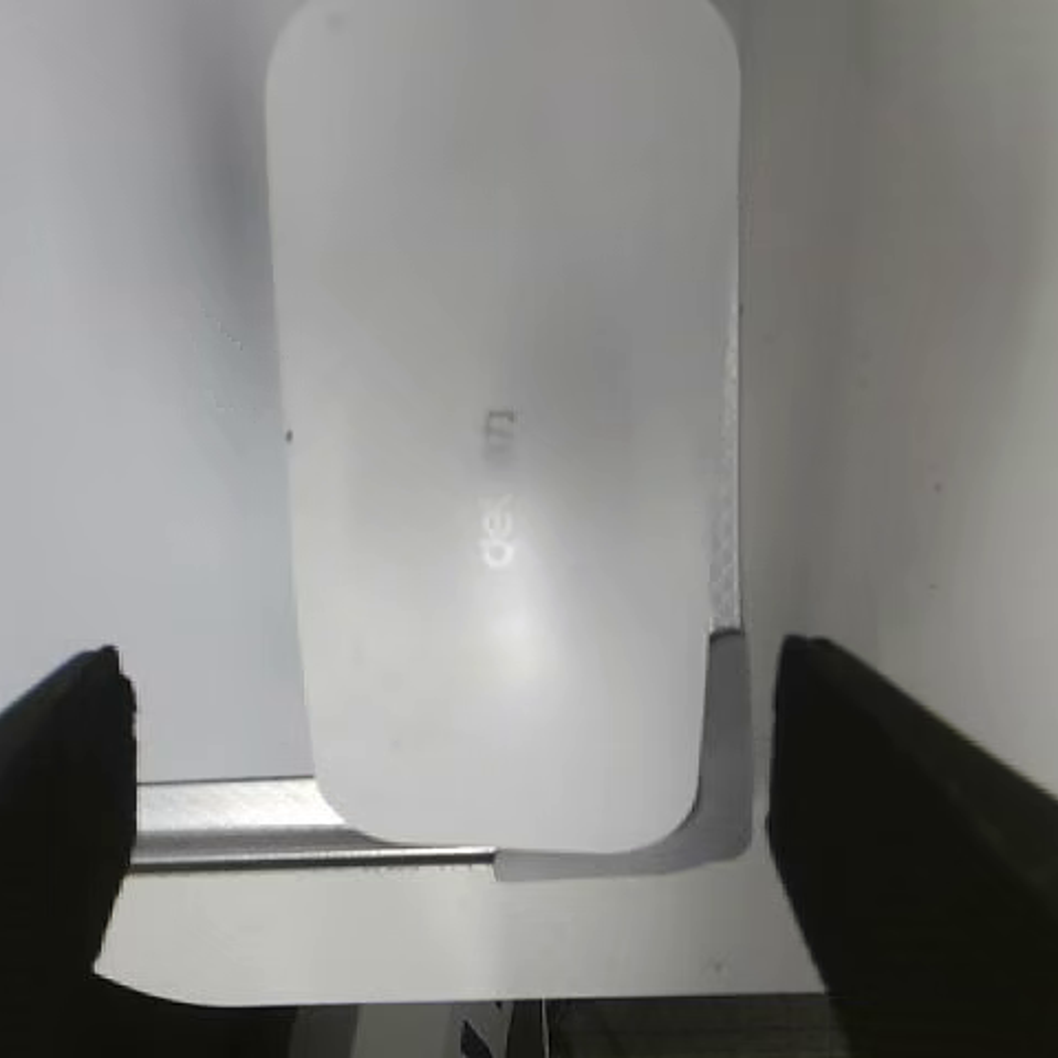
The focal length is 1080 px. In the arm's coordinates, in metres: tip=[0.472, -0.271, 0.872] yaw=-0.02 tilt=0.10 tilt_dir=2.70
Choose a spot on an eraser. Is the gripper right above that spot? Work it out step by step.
Eraser: at (512, 419)
Going straight down, the gripper lands at: (469, 549)
Gap right in the picture ≈ 0.006 m
Gap up in the picture ≈ 0.020 m
Picture right, in the arm's axes = (cos(yaw), sin(yaw)) = (cos(-0.02), sin(-0.02)) = (1.000, -0.020)
Picture up, in the arm's axes = (-sin(yaw), cos(yaw)) = (0.020, 1.000)
Move = gap right × picture right + gap up × picture up = 0.006 × (1.000, -0.020) + 0.020 × (0.020, 1.000) = (0.006, 0.020) m
Target = tip + move = (0.472, -0.271) + (0.006, 0.020) = (0.478, -0.251) m
Distance to move = √(0.006² + 0.020²) = 0.021 m
Lined up (within 0.02 m)? 0.021 ≥ 0.02, so no
